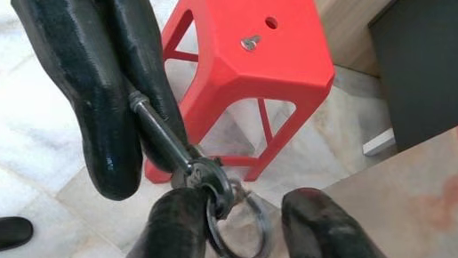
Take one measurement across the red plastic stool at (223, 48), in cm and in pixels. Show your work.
Physical span ≈ 36.4 cm
Endpoints: (172, 13), (313, 111)
Apparent span = √((313 − 172)² + (111 − 13)²) = 172 px
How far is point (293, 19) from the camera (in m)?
0.681
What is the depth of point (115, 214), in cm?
82.0
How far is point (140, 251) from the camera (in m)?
0.066
